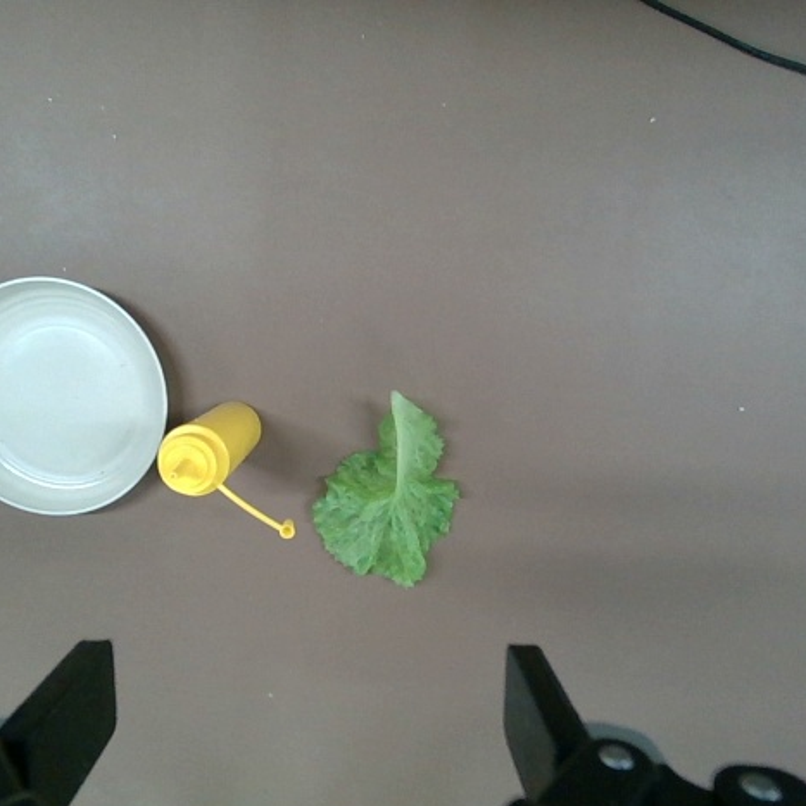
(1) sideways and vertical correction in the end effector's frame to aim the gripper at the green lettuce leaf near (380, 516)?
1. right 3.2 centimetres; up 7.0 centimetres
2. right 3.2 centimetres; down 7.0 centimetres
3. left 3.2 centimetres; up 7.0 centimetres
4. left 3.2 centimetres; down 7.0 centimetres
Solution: 2.
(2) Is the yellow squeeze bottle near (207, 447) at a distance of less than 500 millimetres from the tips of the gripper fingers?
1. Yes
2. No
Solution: 1.
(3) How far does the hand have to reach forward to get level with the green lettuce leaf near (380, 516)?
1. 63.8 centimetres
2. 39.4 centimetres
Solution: 2.
